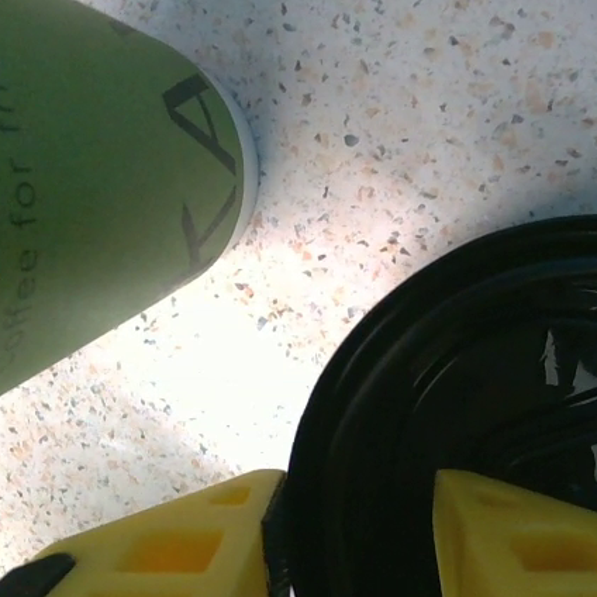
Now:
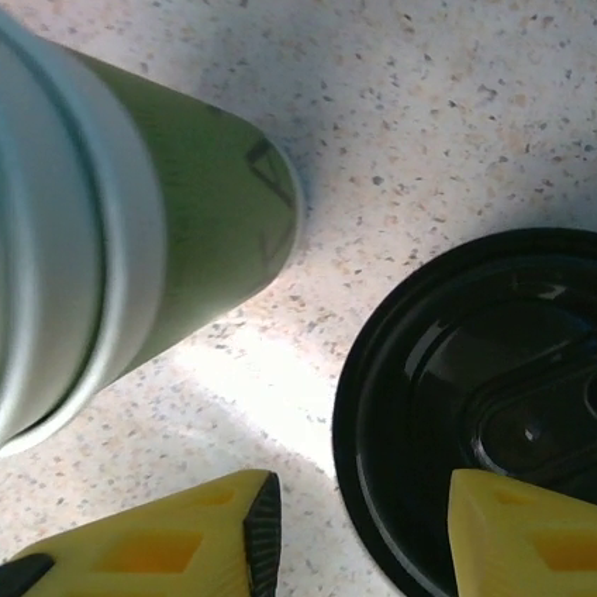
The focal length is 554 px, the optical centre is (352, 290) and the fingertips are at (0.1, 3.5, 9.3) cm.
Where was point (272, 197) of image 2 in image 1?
[203, 157]
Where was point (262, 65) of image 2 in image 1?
out of view
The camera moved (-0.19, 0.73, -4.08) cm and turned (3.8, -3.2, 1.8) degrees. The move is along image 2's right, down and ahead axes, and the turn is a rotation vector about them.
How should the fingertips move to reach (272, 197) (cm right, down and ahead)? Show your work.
Match in image 1: (203, 157)
Lens distortion: small
With the camera's turn undone = (203, 157) rotated by (-3.8, 3.2, -1.8) degrees = (234, 201)
Parallax in x = 234 - 272 = -38 px
Pixels from centre = 234 - 352 = -118 px
Depth = (focal length * move right - pixels from centre * move ahead) / parallax = (554 * (-0.19) - (-118) * (-4.08)) / (-38) = (-105.26 - 481.44) / (-38) = -586.7 / (-38) = 15.4 cm
Right of the camera = (x - centre x) * depth / focal length = (272 - 352) * 15.4 / 554 = -2.2 cm
Down from the camera = (y - centre y) * depth / focal length = (197 - 290) * 15.4 / 554 = -2.6 cm
From the fingertips = (right, down, depth) - fingertips = (-2.2, -2.6, 15.4) - (0.1, 3.5, 9.3) = (-2.3, -6.1, 6.1) cm
Is that point where the fingertips would close? no
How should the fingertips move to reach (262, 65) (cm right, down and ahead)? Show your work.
Match in image 1: out of view, so can't triangulate
Depth ~ 18.8 cm
Right of the camera = (x - centre x) * depth / focal length = (262 - 352) * 18.8 / 554 = -3.1 cm
Down from the camera = (y - centre y) * depth / focal length = (65 - 290) * 18.8 / 554 = -7.6 cm
From the fingertips = (right, down, depth) - fingertips = (-3.1, -7.6, 18.8) - (0.1, 3.5, 9.3) = (-3.2, -11.1, 9.5) cm
Is that point where the fingertips would close? no
